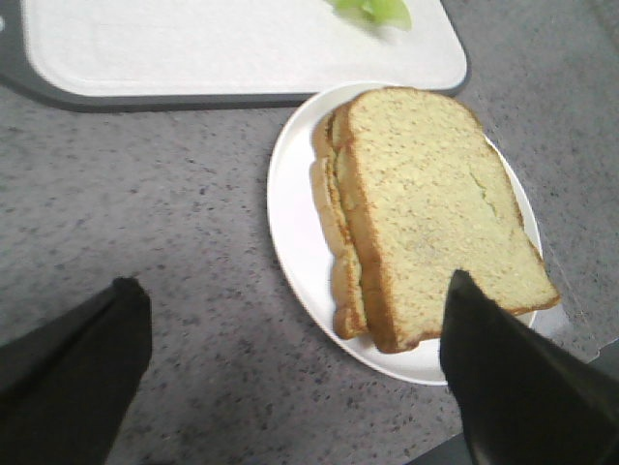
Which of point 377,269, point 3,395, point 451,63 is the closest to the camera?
point 3,395

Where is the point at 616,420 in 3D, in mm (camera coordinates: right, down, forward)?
(41, 28, 63)

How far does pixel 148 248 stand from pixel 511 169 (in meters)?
0.239

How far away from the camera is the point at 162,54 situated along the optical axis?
0.848 ft

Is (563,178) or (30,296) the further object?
(563,178)

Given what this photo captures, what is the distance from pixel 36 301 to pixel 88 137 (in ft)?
0.265

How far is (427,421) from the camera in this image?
0.805ft

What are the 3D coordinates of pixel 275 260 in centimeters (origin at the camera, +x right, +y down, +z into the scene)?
(-1.8, 2.5, 24.4)

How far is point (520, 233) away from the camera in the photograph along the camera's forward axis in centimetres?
27.2

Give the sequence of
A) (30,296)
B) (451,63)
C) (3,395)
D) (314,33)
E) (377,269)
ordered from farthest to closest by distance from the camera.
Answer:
1. (451,63)
2. (314,33)
3. (377,269)
4. (30,296)
5. (3,395)

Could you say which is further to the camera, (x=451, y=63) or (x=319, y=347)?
(x=451, y=63)

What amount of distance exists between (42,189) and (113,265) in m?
0.046

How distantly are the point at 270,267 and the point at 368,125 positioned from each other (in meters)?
0.092

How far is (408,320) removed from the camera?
0.221 metres

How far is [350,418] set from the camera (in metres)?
0.229

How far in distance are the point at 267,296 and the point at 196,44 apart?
0.148 m

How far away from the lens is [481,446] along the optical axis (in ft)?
0.299

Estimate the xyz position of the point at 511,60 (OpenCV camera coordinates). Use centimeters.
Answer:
(17.1, -12.8, 40.7)

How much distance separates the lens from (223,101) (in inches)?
10.33

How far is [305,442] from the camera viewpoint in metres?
0.217

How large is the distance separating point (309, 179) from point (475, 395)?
18.6 centimetres

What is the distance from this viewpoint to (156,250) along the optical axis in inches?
8.74

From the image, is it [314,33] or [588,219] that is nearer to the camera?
[314,33]
